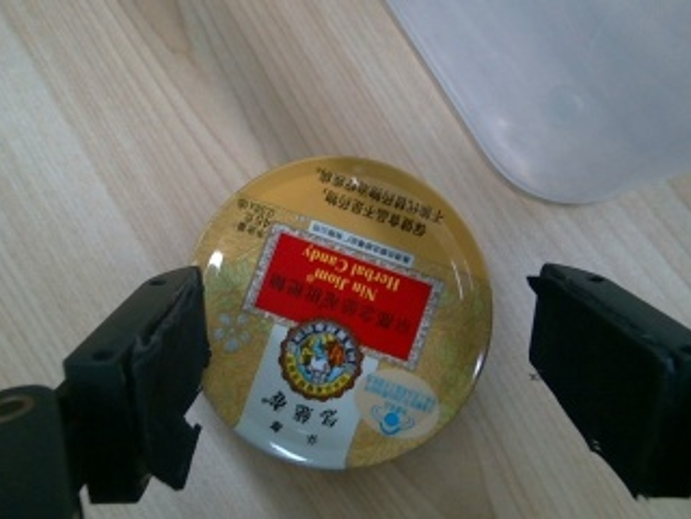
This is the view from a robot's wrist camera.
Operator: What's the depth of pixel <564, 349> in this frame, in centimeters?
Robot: 8.9 centimeters
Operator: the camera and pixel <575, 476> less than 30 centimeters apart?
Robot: yes
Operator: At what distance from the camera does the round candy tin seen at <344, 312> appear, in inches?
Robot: 4.0 inches
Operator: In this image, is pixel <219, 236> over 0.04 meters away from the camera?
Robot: yes
